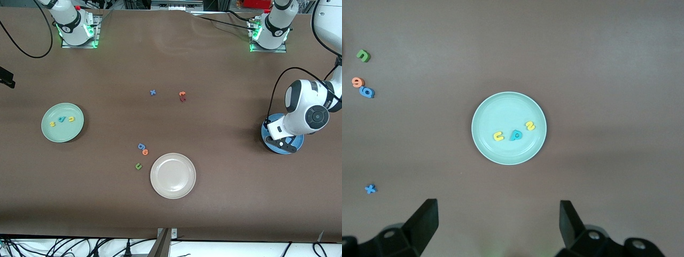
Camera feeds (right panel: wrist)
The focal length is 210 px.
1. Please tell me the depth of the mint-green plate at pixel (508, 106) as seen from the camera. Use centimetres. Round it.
The depth is 55 centimetres.
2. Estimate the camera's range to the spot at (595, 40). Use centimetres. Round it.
Its depth is about 53 centimetres.
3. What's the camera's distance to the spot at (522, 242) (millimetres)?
Depth: 649 millimetres.
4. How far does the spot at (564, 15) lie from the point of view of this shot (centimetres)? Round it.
It's about 51 centimetres away.
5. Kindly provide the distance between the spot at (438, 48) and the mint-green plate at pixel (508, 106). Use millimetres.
My estimate is 236 millimetres.
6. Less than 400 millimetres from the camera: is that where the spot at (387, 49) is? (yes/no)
No.
